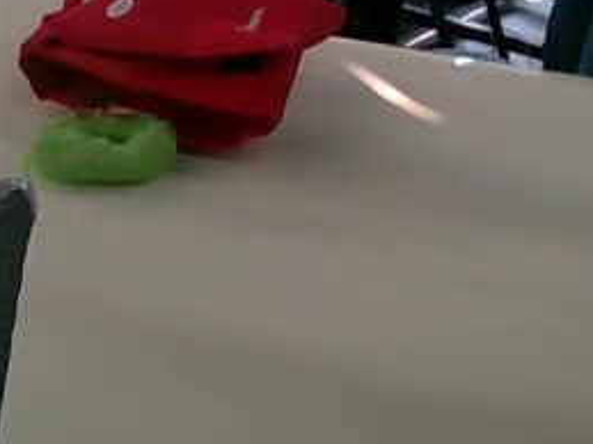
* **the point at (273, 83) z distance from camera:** 48.4 cm.
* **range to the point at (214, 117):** 49.0 cm.
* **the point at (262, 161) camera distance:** 48.7 cm.
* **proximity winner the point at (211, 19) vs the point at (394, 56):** The point at (211, 19).
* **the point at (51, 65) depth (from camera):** 49.4 cm.
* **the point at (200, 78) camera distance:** 48.4 cm.
